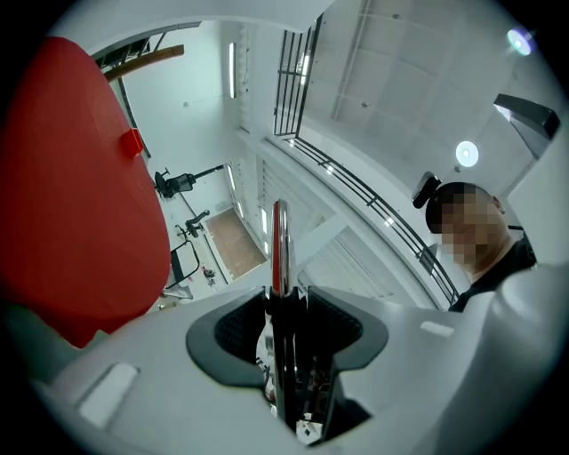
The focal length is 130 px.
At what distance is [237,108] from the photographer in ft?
9.025

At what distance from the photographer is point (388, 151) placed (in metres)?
3.205

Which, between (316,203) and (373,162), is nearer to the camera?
(316,203)

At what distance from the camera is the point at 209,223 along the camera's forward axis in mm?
6988

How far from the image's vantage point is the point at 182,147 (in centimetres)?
265.5

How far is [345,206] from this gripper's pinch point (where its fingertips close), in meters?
2.007

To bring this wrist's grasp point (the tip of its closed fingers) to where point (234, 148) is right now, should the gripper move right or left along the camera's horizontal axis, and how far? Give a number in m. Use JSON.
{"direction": "left", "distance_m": 1.601}

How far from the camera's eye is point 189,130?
2.464 meters

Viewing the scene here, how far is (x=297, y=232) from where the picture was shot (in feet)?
11.762

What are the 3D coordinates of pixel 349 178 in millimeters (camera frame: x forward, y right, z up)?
(2730, 1405, 1047)

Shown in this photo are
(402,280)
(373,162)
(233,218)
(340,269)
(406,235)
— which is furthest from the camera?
(233,218)

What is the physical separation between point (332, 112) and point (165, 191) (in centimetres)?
565.6

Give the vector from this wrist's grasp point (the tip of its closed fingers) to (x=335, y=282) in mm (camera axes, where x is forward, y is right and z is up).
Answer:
(3062, 1248, -1408)

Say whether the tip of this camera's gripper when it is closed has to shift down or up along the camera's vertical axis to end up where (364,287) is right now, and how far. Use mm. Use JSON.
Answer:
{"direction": "down", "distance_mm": 1200}

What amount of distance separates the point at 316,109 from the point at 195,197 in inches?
275.43

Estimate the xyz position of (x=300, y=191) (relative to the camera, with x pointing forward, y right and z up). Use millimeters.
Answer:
(2259, 233, 581)

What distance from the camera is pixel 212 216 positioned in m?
7.244

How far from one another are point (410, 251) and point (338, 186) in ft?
4.768

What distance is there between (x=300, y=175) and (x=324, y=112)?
163.09 inches

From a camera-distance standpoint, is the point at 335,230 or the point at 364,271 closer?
the point at 335,230

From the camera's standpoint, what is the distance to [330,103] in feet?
12.175

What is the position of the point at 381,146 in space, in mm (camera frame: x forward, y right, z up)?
(3274, 2942, 2447)

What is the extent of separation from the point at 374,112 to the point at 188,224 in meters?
6.651

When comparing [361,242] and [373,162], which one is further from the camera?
[373,162]

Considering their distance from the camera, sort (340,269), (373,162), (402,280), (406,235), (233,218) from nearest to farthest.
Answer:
(402,280)
(406,235)
(340,269)
(373,162)
(233,218)

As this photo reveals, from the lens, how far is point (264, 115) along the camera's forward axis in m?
2.295

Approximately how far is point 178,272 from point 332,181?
2.747 meters
